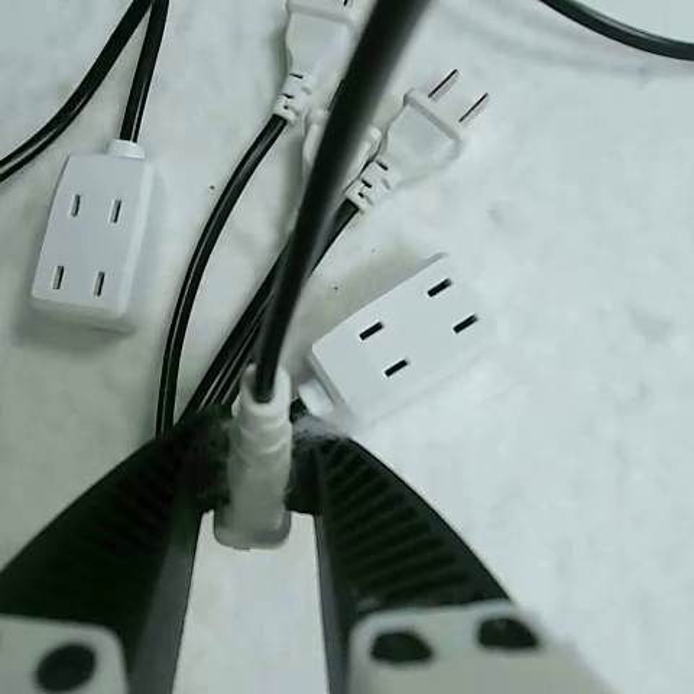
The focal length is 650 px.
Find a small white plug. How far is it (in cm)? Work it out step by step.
Pixel: (427, 133)
Edges: (389, 128), (445, 163)
Size in pixels = sqrt((445 - 389)**2 + (163 - 128)**2) = 66 px
Real size ~ 2.0 cm
Distance from the camera = focal length * real size / size in pixels = 650 * 2.0 / 66 = 19.7 cm
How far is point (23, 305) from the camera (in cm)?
20.3
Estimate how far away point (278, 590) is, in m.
0.180
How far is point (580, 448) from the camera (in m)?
0.182
